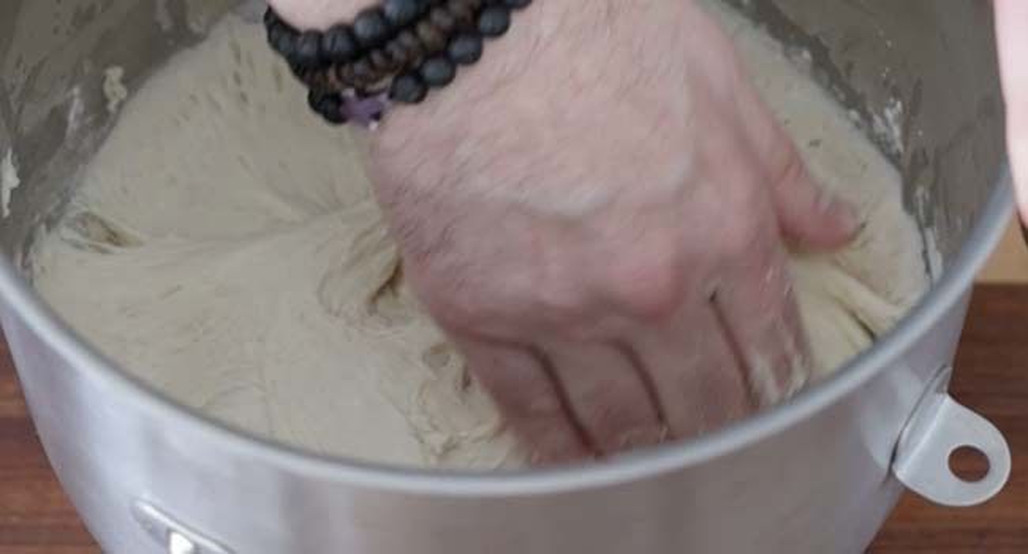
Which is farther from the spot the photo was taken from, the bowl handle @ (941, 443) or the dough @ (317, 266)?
the dough
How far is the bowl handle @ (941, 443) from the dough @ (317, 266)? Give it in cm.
20 centimeters
